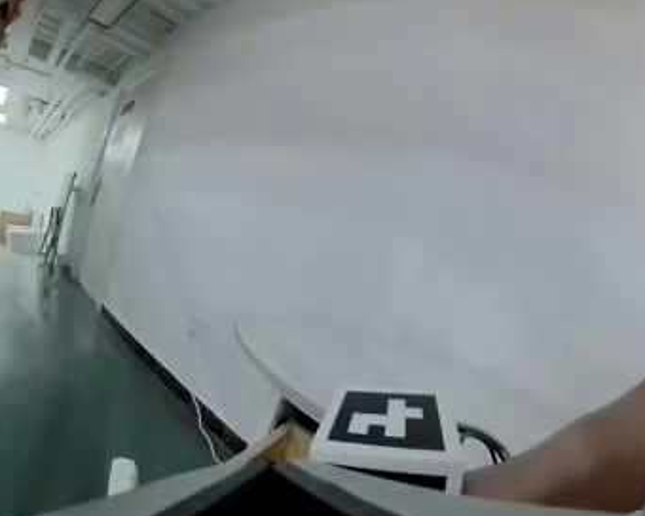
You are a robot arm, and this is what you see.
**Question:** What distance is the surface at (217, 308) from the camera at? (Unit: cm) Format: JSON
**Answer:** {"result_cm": 116.1}

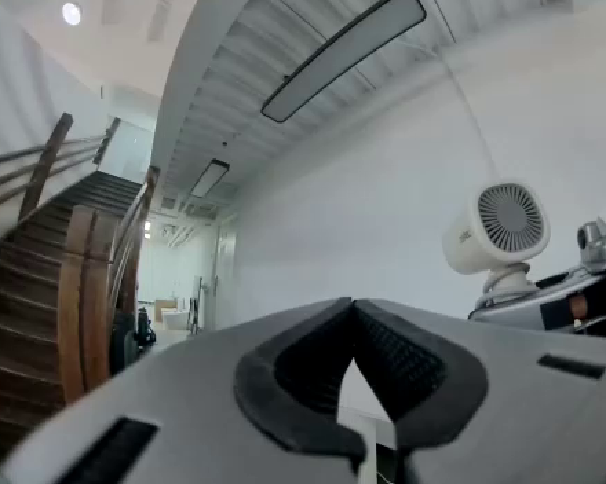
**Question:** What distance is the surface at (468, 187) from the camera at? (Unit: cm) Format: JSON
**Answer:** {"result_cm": 76.0}

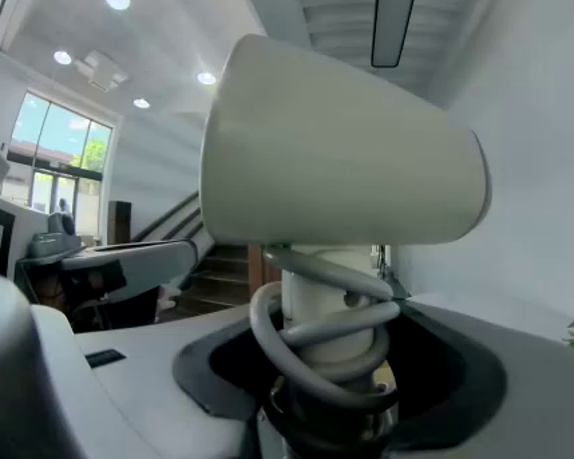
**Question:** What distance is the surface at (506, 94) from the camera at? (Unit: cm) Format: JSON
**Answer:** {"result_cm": 45.3}

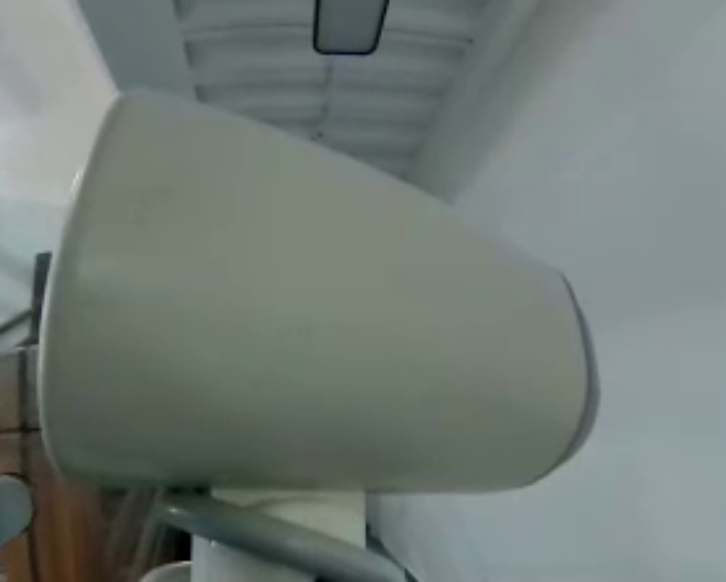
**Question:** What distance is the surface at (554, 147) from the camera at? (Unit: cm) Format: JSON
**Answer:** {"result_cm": 112.7}

